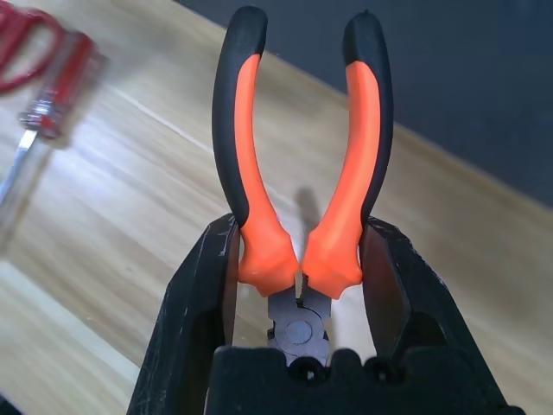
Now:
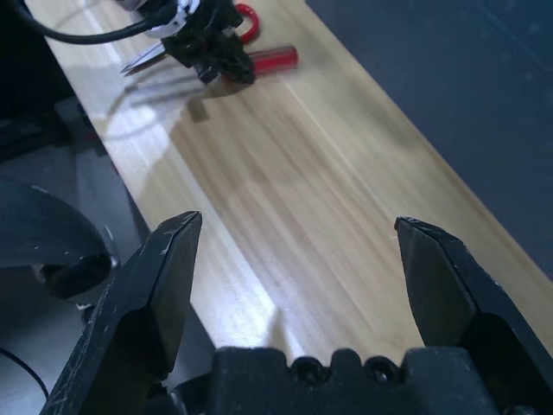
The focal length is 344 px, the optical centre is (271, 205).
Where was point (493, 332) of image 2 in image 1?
on the gripper
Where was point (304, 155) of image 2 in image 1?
[180, 186]
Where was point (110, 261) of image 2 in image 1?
hidden
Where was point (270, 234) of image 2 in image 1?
hidden
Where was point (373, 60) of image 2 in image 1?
[225, 13]
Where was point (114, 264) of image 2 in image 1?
hidden
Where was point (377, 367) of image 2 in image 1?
on the gripper
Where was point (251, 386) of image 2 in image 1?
on the gripper
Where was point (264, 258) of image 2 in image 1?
hidden
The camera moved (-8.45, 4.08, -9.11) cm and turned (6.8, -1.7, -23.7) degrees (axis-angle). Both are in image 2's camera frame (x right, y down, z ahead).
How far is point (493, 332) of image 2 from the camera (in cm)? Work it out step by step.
Match in image 1: it moves with the camera, so can't triangulate
Estimated depth ≈ 7.8 cm
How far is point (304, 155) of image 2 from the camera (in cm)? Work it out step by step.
Match in image 1: (180, 186)
Lens distortion: small
With the camera's turn undone = (180, 186) rotated by (-6.8, 1.7, 23.7) degrees = (198, 193)
Shift in x = 198 − 304 = -106 px
Pixels from centre = 198 − 271 = -73 px
Depth = (focal length × move right − pixels from centre × move ahead) / shift = (344 × (-8.45) − (-73) × (-9.11)) / (-106) = (-2906.8 − 665.03) / (-106) = -3571.83 / (-106) = 33.7 cm
